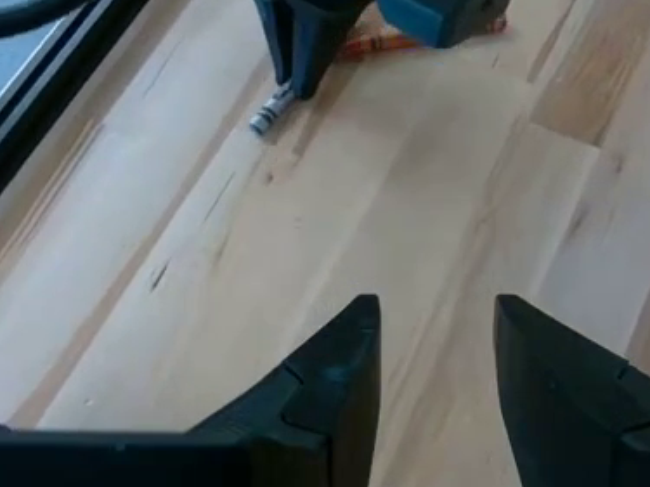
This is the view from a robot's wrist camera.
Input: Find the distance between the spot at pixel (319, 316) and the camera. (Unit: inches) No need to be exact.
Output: Around 10 in.
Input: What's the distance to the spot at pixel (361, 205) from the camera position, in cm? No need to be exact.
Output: Around 28 cm.
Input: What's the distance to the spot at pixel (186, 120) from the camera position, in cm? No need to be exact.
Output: Around 31 cm.
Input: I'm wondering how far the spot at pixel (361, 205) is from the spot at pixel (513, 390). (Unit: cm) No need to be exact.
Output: Around 20 cm.
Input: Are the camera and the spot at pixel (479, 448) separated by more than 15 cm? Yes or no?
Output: Yes.
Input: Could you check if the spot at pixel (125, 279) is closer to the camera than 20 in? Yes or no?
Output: Yes.
